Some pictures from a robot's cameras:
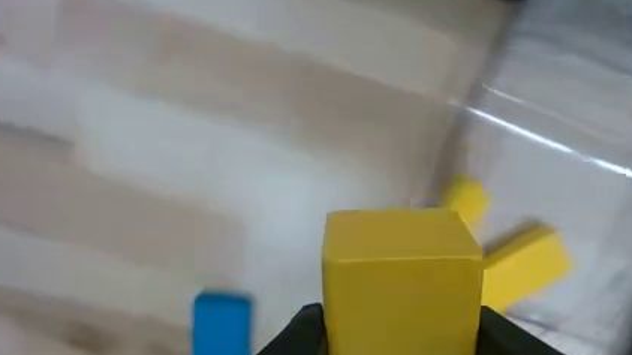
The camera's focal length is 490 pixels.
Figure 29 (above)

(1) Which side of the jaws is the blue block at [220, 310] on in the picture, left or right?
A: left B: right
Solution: A
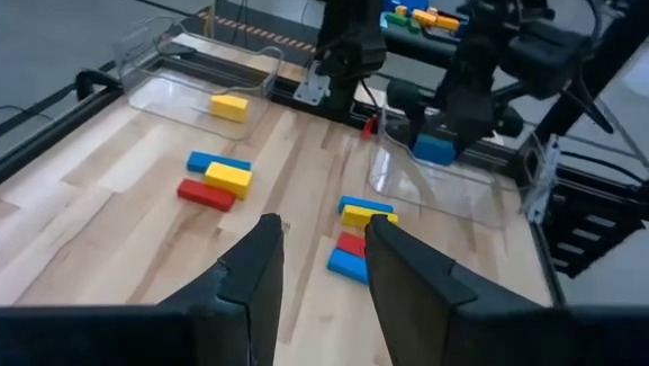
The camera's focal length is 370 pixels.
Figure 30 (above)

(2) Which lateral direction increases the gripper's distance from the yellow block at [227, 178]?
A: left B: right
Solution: B
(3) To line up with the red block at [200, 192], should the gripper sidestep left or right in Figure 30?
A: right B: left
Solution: B
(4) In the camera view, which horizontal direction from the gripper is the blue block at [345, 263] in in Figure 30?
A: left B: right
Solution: B
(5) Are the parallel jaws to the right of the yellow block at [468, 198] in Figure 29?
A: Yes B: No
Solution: B
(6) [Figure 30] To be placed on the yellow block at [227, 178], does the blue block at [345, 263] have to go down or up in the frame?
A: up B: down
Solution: A
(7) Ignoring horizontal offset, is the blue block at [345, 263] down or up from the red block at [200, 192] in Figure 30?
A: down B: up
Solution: A
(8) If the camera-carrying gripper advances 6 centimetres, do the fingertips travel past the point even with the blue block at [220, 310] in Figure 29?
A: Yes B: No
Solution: B
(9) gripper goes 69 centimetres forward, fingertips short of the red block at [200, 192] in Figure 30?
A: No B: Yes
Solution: A
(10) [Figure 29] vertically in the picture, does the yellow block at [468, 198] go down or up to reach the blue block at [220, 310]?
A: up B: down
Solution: B
